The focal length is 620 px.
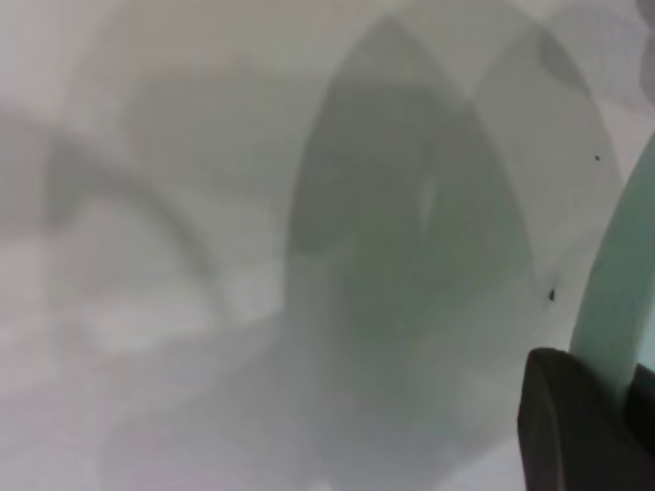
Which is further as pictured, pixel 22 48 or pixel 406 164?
pixel 406 164

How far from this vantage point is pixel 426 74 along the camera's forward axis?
0.617 ft

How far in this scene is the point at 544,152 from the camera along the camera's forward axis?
0.768 ft

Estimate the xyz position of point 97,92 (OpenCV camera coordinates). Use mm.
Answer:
(-46, -31, 122)

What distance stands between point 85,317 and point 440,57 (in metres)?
0.128

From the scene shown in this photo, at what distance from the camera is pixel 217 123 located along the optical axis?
0.455 ft

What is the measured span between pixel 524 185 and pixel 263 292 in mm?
119

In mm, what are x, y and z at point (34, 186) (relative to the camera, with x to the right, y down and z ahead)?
(-55, -12, 116)

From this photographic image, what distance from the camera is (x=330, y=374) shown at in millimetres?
165

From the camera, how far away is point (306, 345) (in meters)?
0.160

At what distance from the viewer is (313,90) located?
15.7 cm

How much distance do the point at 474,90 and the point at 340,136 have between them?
0.209ft

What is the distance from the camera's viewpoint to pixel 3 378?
0.115m

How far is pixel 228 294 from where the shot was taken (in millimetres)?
144

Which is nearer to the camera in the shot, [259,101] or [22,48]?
[22,48]

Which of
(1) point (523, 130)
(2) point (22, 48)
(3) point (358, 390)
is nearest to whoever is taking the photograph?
(2) point (22, 48)

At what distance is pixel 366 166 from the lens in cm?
17.2

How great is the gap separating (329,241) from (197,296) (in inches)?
1.54

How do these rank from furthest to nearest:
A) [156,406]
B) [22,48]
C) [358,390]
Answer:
[358,390] → [156,406] → [22,48]

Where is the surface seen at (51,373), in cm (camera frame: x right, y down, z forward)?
(-5.4, 2.3, 12.1)

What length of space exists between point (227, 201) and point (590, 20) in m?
0.185

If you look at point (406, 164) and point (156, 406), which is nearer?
point (156, 406)
